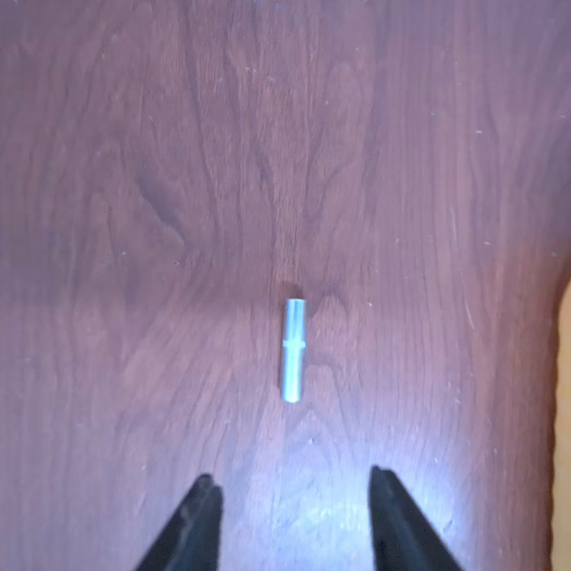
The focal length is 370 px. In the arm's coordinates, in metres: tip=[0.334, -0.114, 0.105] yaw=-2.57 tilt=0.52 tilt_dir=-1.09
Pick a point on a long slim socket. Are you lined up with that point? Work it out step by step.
Long slim socket: at (293, 344)
Going straight down, the gripper lands at: (292, 384)
Offset right in the picture ≈ 0.002 m
Offset up in the picture ≈ 0.019 m
Picture right, in the arm's axes = (cos(yaw), sin(yaw)) = (cos(-2.57), sin(-2.57)) = (-0.841, -0.541)
Picture up, in the arm's axes = (-sin(yaw), cos(yaw)) = (0.541, -0.841)
Move = offset right * picture right + offset up * picture up = 0.002 * (-0.841, -0.541) + 0.019 * (0.541, -0.841) = (0.009, -0.017) m
New position = tip + move = (0.334, -0.114) + (0.009, -0.017) = (0.343, -0.131) m
Distance to move = sqrt(0.009^2 + (-0.017)^2) = 0.019 m
Lined up (within 0.02 m)? 0.019 < 0.02, so yes
